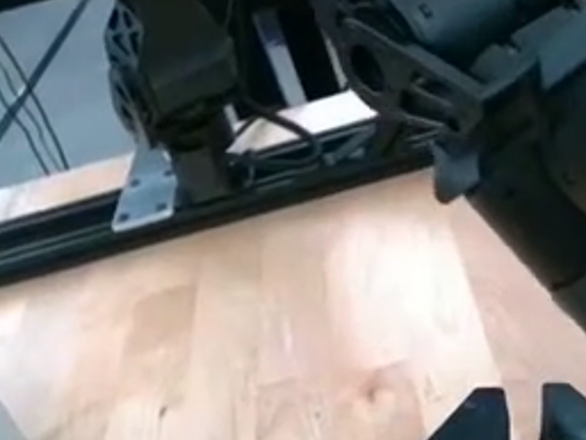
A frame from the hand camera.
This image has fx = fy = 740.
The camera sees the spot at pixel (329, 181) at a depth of 595 millimetres.
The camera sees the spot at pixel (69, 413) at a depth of 487 millimetres.
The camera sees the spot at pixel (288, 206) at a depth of 603 millimetres.
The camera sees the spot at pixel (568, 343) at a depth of 388 millimetres.
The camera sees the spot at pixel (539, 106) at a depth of 226 millimetres.
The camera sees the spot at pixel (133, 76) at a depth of 560 millimetres.
